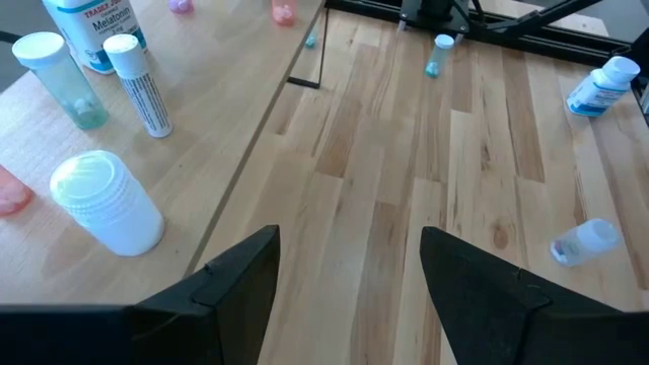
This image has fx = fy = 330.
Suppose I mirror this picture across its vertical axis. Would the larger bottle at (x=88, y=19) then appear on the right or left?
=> Right
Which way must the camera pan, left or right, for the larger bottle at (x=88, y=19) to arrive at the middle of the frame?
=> Left
